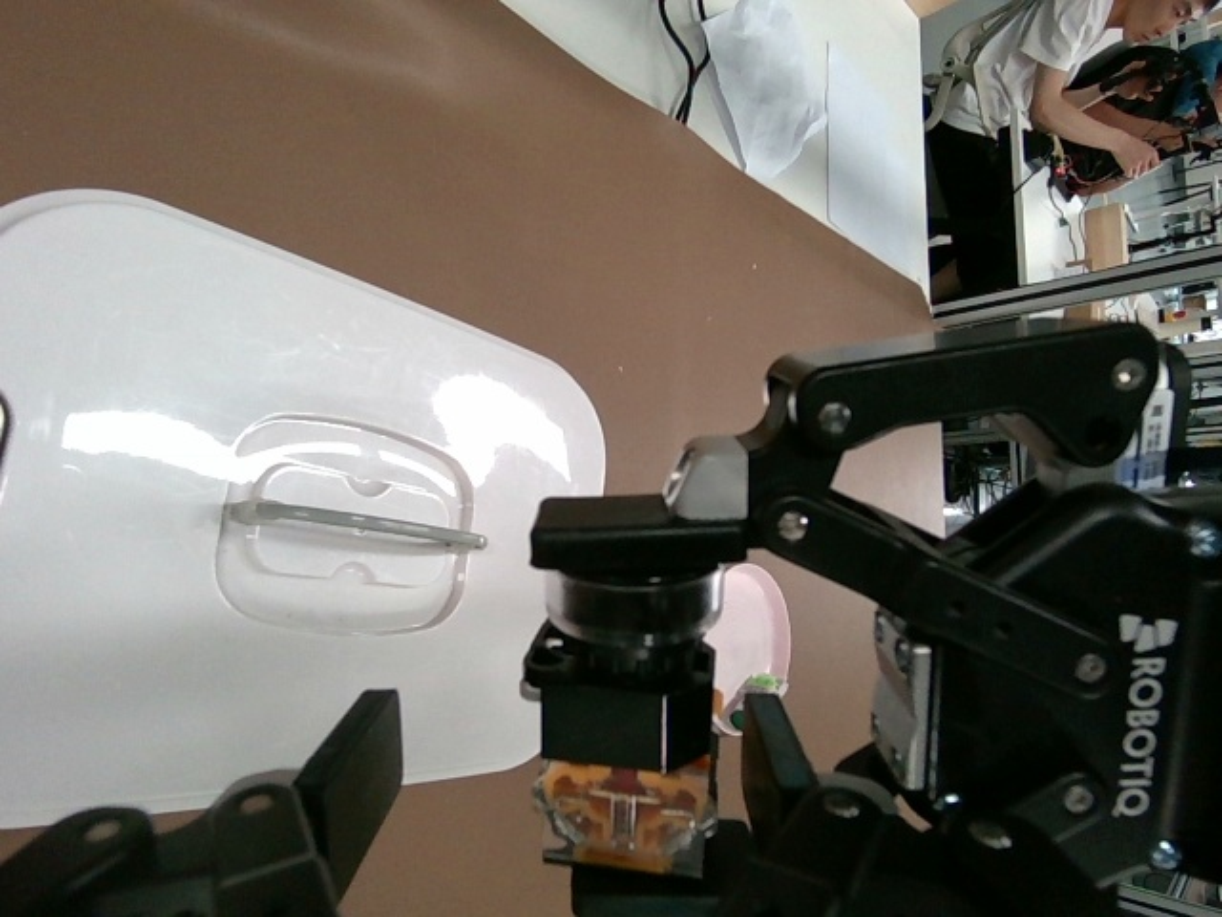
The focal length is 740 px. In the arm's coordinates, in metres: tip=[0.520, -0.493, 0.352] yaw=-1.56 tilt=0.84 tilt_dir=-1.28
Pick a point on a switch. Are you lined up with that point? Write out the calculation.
Switch: at (621, 734)
Where the gripper would land if lowered vertically: (570, 746)
Error right in the image ≈ -0.018 m, ignoring height (the point only appears right of the landing spot because of the viewpoint)
Error up in the image ≈ 0.011 m
Image right, in the arm's axes = (cos(yaw), sin(yaw)) = (cos(-1.56), sin(-1.56)) = (0.011, -1.000)
Image up, in the arm's axes = (-sin(yaw), cos(yaw)) = (1.000, 0.011)
Move = error right × image right + error up × image up = -0.018 × (0.011, -1.000) + 0.011 × (1.000, 0.011) = (0.011, 0.018) m
Goal = tip + move = (0.520, -0.493) + (0.011, 0.018) = (0.531, -0.475) m
Length of the move = √(0.011² + 0.018²) = 0.021 m
Lined up (within 0.02 m)? 0.021 ≥ 0.02, so no
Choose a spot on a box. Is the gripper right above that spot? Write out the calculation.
Box: at (230, 440)
Where the gripper would land if lowered vertically: (570, 746)
Error right in the image ≈ -0.007 m
Error up in the image ≈ 0.092 m
Image right, in the arm's axes = (cos(yaw), sin(yaw)) = (cos(-1.56), sin(-1.56)) = (0.011, -1.000)
Image up, in the arm's axes = (-sin(yaw), cos(yaw)) = (1.000, 0.011)
Move = error right × image right + error up × image up = -0.007 × (0.011, -1.000) + 0.092 × (1.000, 0.011) = (0.092, 0.008) m
Goal = tip + move = (0.520, -0.493) + (0.092, 0.008) = (0.612, -0.485) m
Length of the move = √(0.092² + 0.008²) = 0.092 m
Lined up (within 0.02 m)? 0.092 ≥ 0.02, so no
